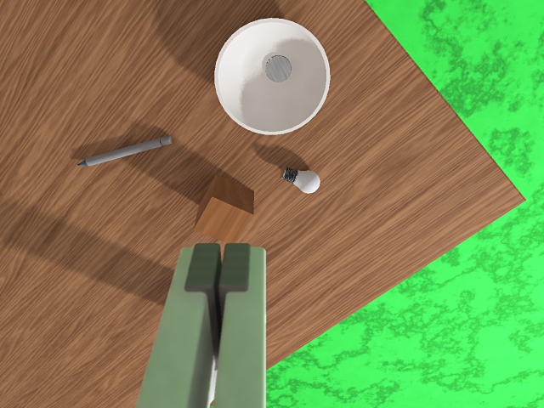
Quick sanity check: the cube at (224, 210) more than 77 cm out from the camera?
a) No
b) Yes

a) No

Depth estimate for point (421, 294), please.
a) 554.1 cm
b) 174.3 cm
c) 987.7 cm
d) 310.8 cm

b) 174.3 cm

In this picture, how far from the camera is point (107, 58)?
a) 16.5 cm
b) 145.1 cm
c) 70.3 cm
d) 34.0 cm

d) 34.0 cm

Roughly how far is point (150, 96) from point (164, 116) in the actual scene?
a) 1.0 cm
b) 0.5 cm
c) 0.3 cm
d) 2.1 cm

d) 2.1 cm

